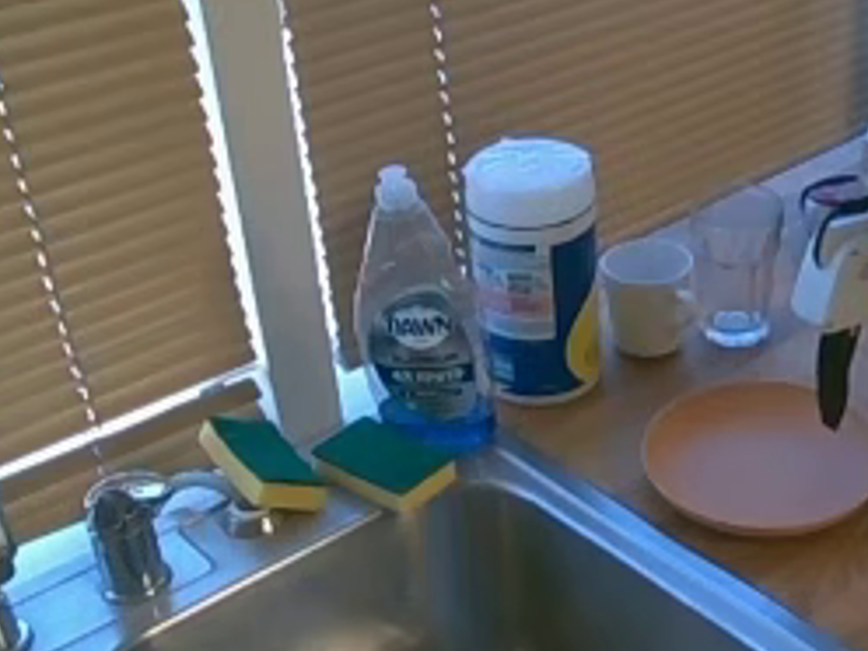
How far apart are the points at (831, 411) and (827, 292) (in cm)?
12.7
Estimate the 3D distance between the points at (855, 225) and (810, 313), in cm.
7.1
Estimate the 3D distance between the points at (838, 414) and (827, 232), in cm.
16.4
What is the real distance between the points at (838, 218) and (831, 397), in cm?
15.6
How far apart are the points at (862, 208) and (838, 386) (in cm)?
14.7
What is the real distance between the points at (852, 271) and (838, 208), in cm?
4.8
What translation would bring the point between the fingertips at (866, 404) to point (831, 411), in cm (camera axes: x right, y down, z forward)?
-3.3, 0.3, -3.8
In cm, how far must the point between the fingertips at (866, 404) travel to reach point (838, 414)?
5.1
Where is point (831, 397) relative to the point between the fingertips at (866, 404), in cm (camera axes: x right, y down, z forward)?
-3.4, -0.8, -4.4
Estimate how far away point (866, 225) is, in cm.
101.1
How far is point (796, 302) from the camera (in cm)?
102.2
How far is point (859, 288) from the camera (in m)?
1.021
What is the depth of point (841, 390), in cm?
107.3
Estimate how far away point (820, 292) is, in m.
1.003
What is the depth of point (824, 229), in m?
0.989
